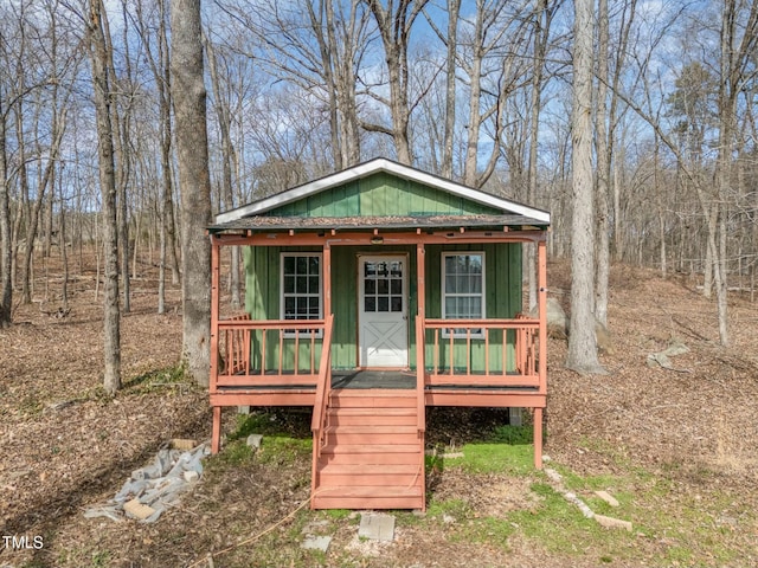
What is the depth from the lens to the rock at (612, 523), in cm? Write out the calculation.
Edges: (593, 517), (632, 527)
Physical span across the line of sight ~ 42.9 cm
Span in pixels = sqrt((632 - 593)**2 + (527 - 517)**2) = 40 px
Focal length ~ 450 px
Distance from the camera = focal length * physical span / span in pixels = 450 * 42.9 / 40 = 482.6 cm
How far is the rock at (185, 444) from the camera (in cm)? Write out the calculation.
Edges: (169, 443), (197, 445)
Physical span across the line of sight ~ 40.8 cm
Span in pixels = sqrt((197 - 169)**2 + (445 - 443)**2) = 28 px
Distance from the camera = focal length * physical span / span in pixels = 450 * 40.8 / 28 = 655.7 cm
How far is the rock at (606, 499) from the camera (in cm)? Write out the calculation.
Edges: (596, 490), (618, 506)
Physical span across the line of sight ~ 32.0 cm
Span in pixels = sqrt((618 - 596)**2 + (506 - 490)**2) = 27 px
Distance from the camera = focal length * physical span / span in pixels = 450 * 32.0 / 27 = 533.3 cm
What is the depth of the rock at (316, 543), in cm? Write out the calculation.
Edges: (303, 540), (330, 544)
Physical span across the line of sight ~ 27.3 cm
Span in pixels = sqrt((330 - 303)**2 + (544 - 540)**2) = 27 px
Distance from the camera = focal length * physical span / span in pixels = 450 * 27.3 / 27 = 455.0 cm
